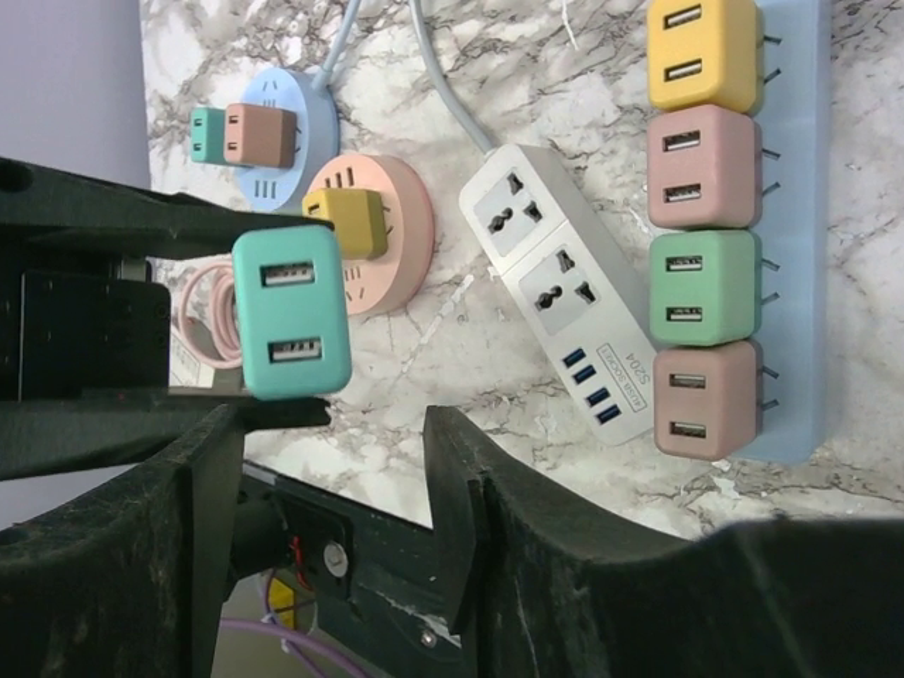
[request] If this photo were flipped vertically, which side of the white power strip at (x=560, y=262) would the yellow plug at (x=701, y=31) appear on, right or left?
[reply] Right.
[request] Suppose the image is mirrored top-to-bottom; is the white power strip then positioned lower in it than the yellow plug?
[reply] No.
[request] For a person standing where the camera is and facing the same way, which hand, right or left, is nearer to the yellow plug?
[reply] Right.
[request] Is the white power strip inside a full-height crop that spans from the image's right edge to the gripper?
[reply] Yes.
